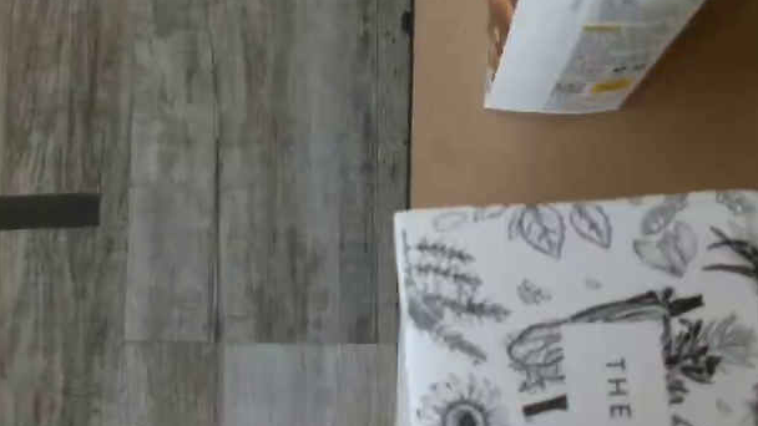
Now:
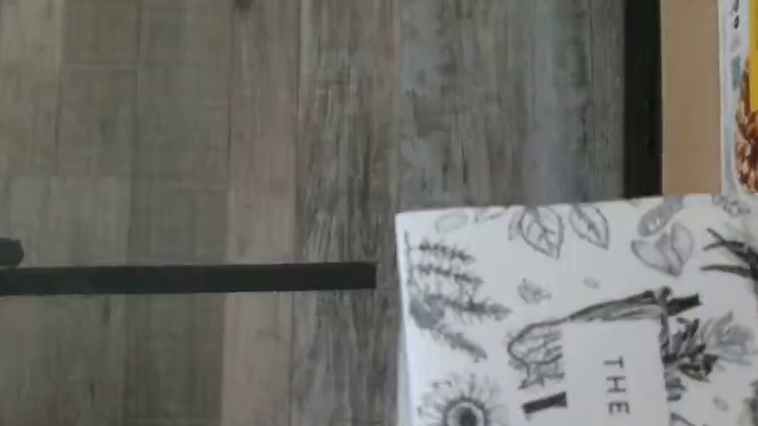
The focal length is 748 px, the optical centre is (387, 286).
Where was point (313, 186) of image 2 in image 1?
[27, 100]
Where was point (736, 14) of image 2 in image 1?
out of view
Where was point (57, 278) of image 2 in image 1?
out of view
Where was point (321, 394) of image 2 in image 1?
[26, 358]
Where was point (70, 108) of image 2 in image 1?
out of view
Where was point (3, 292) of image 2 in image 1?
out of view
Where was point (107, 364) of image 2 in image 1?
out of view
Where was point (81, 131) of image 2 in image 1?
out of view
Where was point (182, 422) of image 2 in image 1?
out of view
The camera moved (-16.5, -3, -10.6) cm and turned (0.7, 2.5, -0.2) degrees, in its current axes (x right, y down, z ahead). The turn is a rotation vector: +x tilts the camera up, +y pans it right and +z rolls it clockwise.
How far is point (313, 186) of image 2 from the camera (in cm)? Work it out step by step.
In image 1: (27, 100)
Lens distortion: small
Corrected for the turn = (27, 100) rotated by (-0.7, -2.5, 0.2) degrees = (-12, 104)
Shift in x = -12 - 313 = -325 px
Pixels from centre = -12 - 387 = -399 px
Depth = (focal length × move right - pixels from centre × move ahead) / shift = (748 × (-16.5) - (-399) × (-10.6)) / (-325) = (-12342 - 4229.4) / (-325) = -16571.4 / (-325) = 51.0 cm
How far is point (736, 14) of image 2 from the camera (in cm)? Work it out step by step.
In image 1: out of view, so can't triangulate
Estimated depth ≈ 42.3 cm
